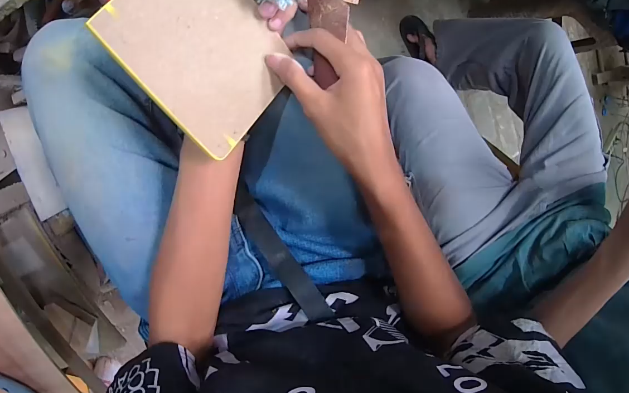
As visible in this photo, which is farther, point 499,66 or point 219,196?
point 499,66

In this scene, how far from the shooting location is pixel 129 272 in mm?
299

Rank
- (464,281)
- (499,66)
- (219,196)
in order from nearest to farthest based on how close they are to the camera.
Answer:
(219,196) → (464,281) → (499,66)

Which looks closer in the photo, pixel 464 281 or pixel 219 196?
pixel 219 196

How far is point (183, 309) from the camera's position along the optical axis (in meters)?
0.281

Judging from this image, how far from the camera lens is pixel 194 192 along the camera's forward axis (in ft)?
0.870

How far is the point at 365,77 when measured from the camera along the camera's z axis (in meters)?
0.235

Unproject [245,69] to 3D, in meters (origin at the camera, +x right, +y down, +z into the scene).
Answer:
(-0.051, -0.095, 0.242)

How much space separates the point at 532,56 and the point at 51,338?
101.9 cm

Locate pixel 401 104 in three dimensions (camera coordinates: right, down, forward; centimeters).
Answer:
(12.7, -13.0, 47.1)

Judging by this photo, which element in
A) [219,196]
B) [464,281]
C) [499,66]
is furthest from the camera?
[499,66]

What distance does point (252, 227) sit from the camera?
349 mm

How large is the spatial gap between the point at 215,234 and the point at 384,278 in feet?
0.656

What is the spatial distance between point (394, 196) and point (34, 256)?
66.8 cm

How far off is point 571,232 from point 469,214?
19.2 centimetres

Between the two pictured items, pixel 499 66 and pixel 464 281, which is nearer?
pixel 464 281

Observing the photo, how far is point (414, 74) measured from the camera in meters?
0.456

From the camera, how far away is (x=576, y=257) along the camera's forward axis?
41.1 centimetres

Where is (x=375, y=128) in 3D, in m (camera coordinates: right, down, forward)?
(0.045, -0.049, 0.246)

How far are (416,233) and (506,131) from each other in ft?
3.591

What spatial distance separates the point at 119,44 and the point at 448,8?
109.4 cm

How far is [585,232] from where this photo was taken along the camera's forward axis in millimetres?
431

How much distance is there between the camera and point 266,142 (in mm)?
340
